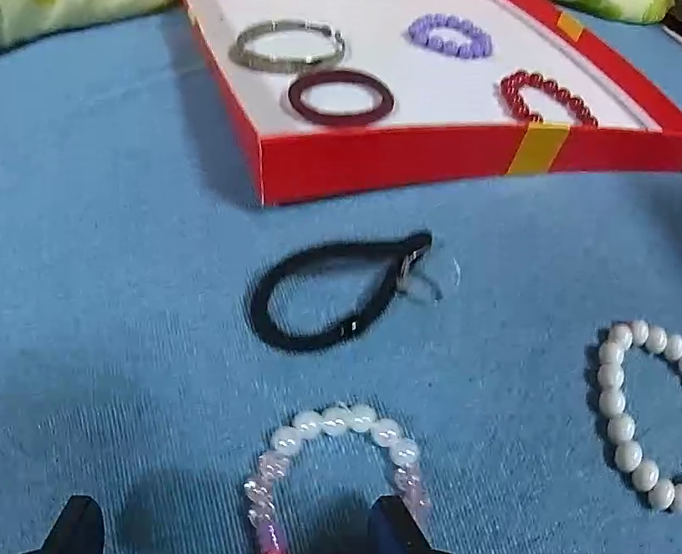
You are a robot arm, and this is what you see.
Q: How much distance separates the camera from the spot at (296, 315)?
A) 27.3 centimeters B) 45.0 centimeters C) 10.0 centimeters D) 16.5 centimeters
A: D) 16.5 centimeters
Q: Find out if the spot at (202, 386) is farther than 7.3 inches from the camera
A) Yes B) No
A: B) No
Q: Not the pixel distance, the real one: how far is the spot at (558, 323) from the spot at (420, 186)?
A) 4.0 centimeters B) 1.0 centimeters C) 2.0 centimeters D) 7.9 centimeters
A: D) 7.9 centimeters
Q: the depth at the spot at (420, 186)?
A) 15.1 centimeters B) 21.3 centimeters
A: B) 21.3 centimeters
